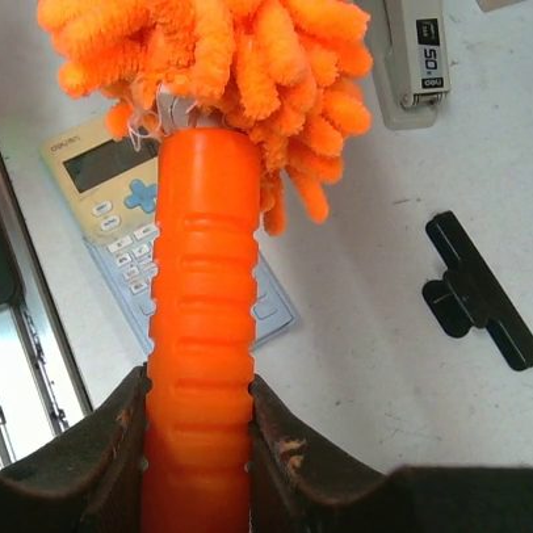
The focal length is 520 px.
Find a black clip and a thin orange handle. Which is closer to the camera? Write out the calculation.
Black clip: pixel (464, 301), depth ~ 27.9 cm
Thin orange handle: pixel (196, 482), depth ~ 10.9 cm
Depths: 10.9 < 27.9
Answer: thin orange handle
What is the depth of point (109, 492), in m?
0.071
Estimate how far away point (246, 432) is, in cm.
11.2
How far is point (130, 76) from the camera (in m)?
0.107
